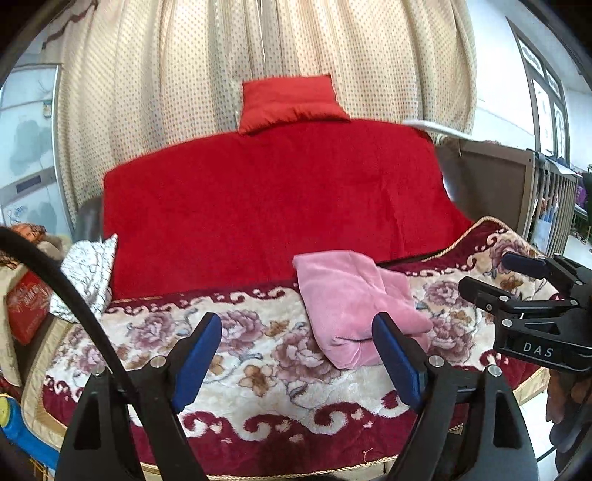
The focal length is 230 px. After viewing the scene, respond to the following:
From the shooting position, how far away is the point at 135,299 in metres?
0.61

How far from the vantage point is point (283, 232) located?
2.249 ft

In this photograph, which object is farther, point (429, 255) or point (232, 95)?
point (232, 95)

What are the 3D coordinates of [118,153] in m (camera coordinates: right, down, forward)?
(-0.880, -0.503, 0.788)

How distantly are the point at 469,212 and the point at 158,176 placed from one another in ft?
4.15

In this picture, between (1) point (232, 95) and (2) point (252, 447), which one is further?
(1) point (232, 95)

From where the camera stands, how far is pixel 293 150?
0.71 meters

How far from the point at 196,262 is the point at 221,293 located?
155 millimetres

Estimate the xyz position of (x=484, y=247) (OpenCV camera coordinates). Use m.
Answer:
(0.620, -0.023, 0.551)

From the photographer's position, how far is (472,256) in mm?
584

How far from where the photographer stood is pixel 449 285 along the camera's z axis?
516 mm

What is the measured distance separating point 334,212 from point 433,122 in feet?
2.93

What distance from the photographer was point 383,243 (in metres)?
0.67

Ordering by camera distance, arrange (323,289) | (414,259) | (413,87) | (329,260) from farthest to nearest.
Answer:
(413,87) > (414,259) > (329,260) > (323,289)

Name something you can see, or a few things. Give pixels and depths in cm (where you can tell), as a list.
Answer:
- red cover (274,207): 69.7 cm
- red box (26,311)
- red cushion (292,102): 73.5 cm
- pink garment (352,307): 37.9 cm
- beige curtain (259,48)
- wooden crib (548,200)

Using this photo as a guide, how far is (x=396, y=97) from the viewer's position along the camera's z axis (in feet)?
2.86

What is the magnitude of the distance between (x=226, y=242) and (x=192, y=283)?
0.17m

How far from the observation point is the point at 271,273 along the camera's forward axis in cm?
66.4
